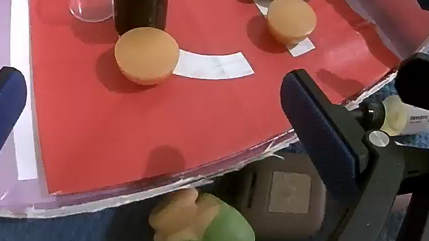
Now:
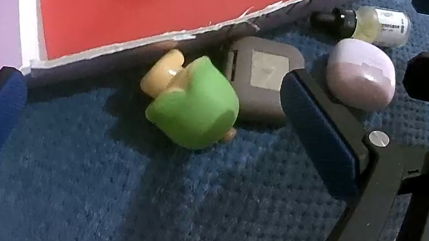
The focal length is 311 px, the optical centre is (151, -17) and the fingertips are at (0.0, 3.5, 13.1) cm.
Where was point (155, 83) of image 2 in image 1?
[167, 225]
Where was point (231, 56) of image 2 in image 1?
[249, 180]
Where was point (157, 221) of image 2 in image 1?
out of view
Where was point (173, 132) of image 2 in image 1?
out of view
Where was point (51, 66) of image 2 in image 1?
[50, 216]
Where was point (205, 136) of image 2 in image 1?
out of view
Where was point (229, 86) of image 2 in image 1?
[245, 223]
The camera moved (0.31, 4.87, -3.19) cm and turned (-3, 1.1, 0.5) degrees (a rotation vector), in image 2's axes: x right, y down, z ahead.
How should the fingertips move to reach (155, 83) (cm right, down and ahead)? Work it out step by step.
Same point in image 1: (167, 225)
Lens distortion: too large to triangulate
Depth ≈ 13.5 cm
Right of the camera ≈ 0.2 cm
Down from the camera ≈ 4.5 cm
From the fingertips = (right, down, depth) - fingertips = (0.2, 4.5, 13.5) - (0.0, 3.5, 13.1) = (0.2, 1.0, 0.4) cm
Between the fingers? maybe
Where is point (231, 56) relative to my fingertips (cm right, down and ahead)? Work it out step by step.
Same point in image 1: (249, 180)
Lens distortion: too large to triangulate
Depth ≈ 16.3 cm
Right of the camera ≈ 4.4 cm
Down from the camera ≈ 4.0 cm
From the fingertips = (right, down, depth) - fingertips = (4.4, 4.0, 16.3) - (0.0, 3.5, 13.1) = (4.4, 0.5, 3.2) cm
Between the fingers? no
